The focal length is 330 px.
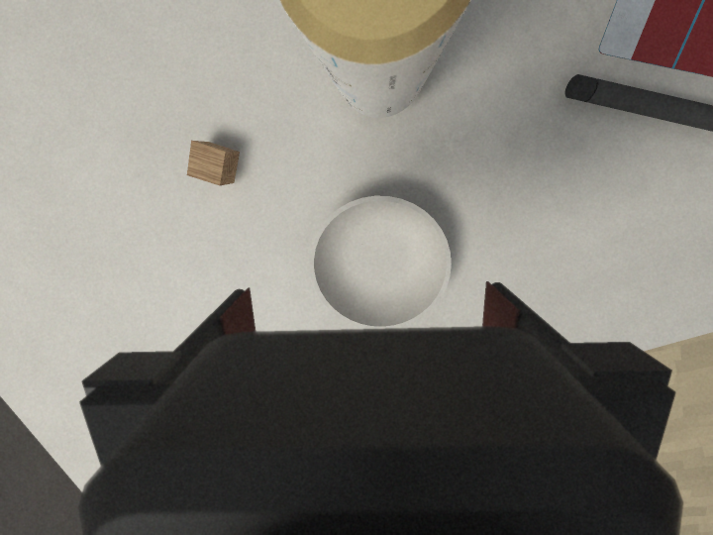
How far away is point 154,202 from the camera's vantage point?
0.772 feet

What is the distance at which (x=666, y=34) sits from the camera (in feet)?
0.598

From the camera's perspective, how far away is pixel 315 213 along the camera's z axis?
22.9 centimetres

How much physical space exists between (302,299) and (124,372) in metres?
0.177

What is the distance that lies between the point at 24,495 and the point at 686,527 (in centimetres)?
71.3

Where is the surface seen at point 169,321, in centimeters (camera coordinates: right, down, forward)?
(-14.8, 4.3, 26.5)

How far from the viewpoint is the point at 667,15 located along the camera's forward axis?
0.180 metres

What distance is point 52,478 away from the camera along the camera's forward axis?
0.446 metres

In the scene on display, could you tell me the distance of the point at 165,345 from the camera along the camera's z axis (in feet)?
0.895

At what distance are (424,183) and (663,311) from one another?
19.1cm

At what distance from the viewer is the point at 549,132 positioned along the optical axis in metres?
0.203

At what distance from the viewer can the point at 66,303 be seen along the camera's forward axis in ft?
0.877

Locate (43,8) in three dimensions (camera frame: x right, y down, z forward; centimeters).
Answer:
(-19.0, -15.7, 20.2)

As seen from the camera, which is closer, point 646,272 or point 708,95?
point 708,95

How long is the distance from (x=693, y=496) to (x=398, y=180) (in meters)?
0.364

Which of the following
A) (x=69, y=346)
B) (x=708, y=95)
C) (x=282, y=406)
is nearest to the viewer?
(x=282, y=406)

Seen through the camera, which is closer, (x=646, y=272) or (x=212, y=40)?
(x=212, y=40)
